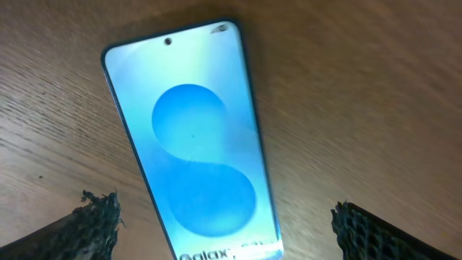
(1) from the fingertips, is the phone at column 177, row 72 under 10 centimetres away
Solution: Yes
